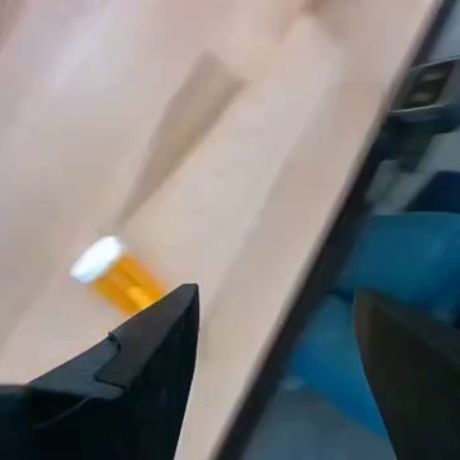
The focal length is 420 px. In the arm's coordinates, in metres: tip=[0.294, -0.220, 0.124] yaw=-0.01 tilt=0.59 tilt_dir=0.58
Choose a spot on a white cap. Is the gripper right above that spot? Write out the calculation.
White cap: pixel (95, 262)
Going straight down, the gripper lands at: (144, 261)
Gap right in the picture ≈ -0.026 m
Gap up in the picture ≈ 0.001 m
Picture right, in the arm's axes = (cos(yaw), sin(yaw)) = (cos(-0.01), sin(-0.01)) = (1.000, -0.010)
Picture up, in the arm's axes = (-sin(yaw), cos(yaw)) = (0.010, 1.000)
Move = gap right × picture right + gap up × picture up = -0.026 × (1.000, -0.010) + 0.001 × (0.010, 1.000) = (-0.026, 0.001) m
Target = tip + move = (0.294, -0.220) + (-0.026, 0.001) = (0.268, -0.219) m
Distance to move = √((-0.026)² + 0.001²) = 0.026 m
Lined up (within 0.02 m)? 0.026 ≥ 0.02, so no
